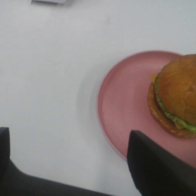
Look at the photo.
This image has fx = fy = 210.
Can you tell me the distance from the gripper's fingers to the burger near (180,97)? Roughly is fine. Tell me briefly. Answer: Roughly 192 millimetres.
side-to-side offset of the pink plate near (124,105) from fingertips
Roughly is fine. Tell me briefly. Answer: Estimate: 94 millimetres right.
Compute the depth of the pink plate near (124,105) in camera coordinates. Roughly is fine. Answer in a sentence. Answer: It's about 345 millimetres away.
